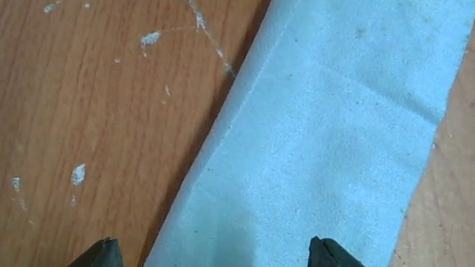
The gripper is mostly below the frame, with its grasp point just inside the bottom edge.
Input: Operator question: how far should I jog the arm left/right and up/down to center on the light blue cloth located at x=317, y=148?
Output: Right: 3 cm, then up: 1 cm
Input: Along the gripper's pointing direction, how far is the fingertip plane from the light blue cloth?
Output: 4 cm
